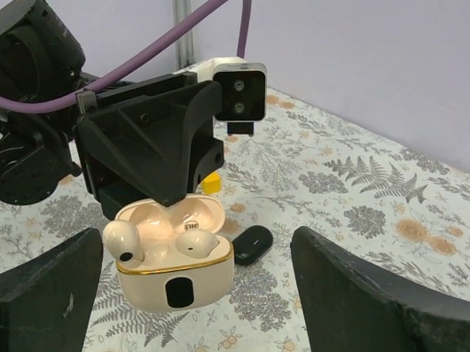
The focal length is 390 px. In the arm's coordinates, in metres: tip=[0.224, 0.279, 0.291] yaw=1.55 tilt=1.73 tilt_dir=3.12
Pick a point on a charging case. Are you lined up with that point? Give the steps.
Charging case: at (174, 281)
Going straight down, the gripper lands at: (199, 284)
Offset right in the picture: about -0.011 m
Offset up in the picture: about 0.001 m
Picture right, in the arm's axes = (cos(yaw), sin(yaw)) = (cos(1.55), sin(1.55)) = (0.021, 1.000)
Picture up, in the arm's axes = (-sin(yaw), cos(yaw)) = (-1.000, 0.021)
Move = offset right * picture right + offset up * picture up = -0.011 * (0.021, 1.000) + 0.001 * (-1.000, 0.021) = (-0.001, -0.011) m
Goal = tip + move = (0.224, 0.279) + (-0.001, -0.011) = (0.223, 0.268) m
Length of the move = sqrt((-0.001)^2 + (-0.011)^2) = 0.011 m
Lined up (within 0.02 m)? 0.011 < 0.02, so yes
